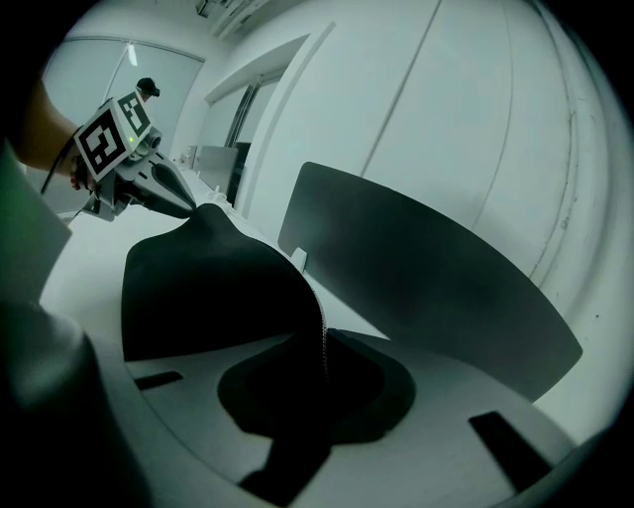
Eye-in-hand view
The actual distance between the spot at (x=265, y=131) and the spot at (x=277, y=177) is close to 23.4 cm.
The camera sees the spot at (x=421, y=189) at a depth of 30.0 cm.
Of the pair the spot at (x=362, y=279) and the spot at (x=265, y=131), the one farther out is the spot at (x=265, y=131).
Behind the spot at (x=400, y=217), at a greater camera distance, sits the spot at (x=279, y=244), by 18.0 cm.
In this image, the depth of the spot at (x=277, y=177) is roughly 53.5 cm.
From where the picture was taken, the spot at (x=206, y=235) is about 17.6 cm away.
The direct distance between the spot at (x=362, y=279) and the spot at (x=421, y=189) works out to 26.0 cm.
